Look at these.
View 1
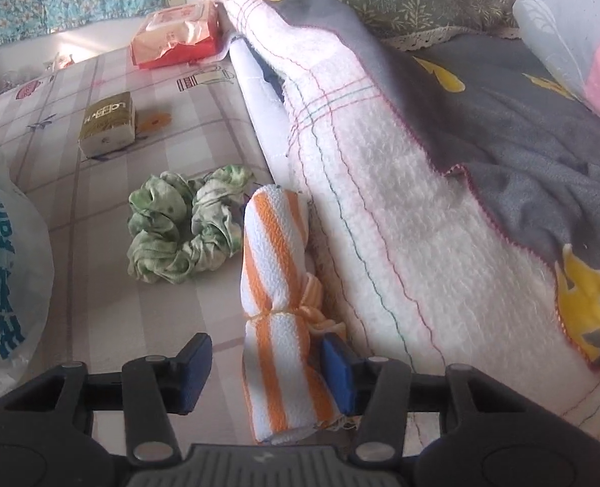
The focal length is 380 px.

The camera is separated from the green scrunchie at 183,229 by 23.9 cm.
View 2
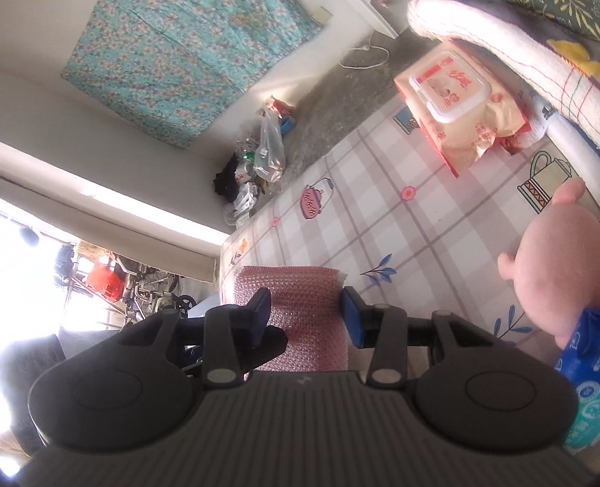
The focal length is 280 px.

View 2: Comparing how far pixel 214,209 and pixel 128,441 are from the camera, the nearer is pixel 128,441.
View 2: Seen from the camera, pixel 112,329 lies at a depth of 255.5 cm.
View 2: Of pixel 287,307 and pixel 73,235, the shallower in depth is pixel 287,307.
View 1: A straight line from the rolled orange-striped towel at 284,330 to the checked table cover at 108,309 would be 15.1 cm long.
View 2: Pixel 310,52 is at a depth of 153.6 cm.
